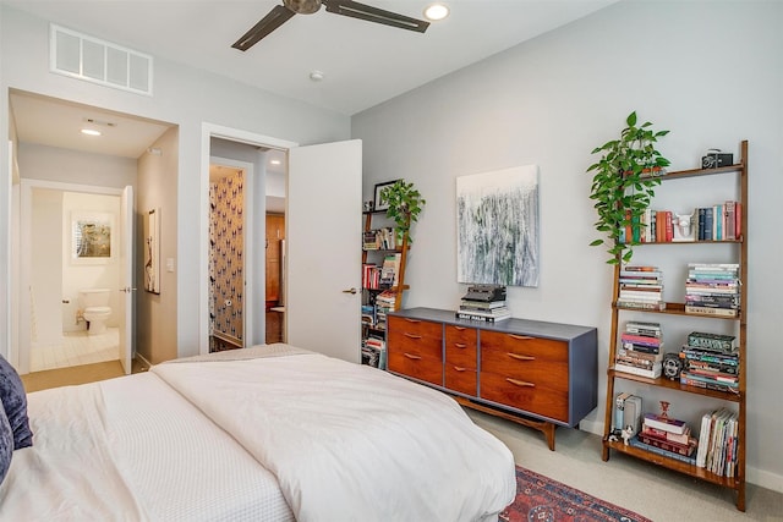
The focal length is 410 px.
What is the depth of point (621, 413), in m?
2.40
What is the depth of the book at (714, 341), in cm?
208.0
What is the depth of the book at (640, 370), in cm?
224.2
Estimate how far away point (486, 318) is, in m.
2.94
